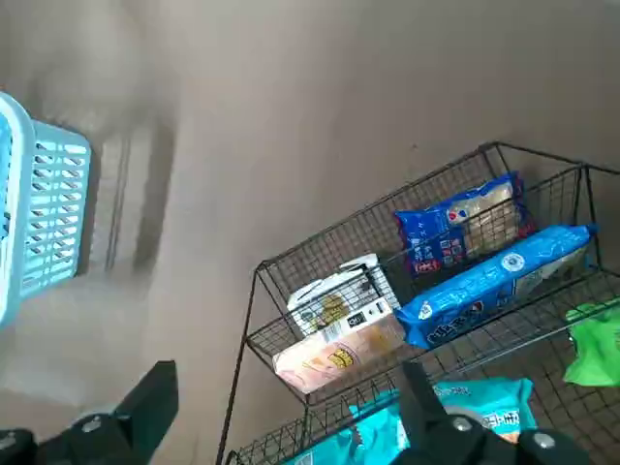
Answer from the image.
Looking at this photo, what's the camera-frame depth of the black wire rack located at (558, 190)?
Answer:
57.5 centimetres
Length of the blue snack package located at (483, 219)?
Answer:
17.8 centimetres
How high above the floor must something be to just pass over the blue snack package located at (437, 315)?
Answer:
20.5 centimetres
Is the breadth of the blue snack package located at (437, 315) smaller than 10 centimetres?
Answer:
yes
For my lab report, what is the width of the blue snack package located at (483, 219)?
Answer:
9.5 centimetres
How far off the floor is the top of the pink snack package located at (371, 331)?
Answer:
20.5 centimetres
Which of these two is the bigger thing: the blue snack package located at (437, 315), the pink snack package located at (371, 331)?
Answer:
the blue snack package
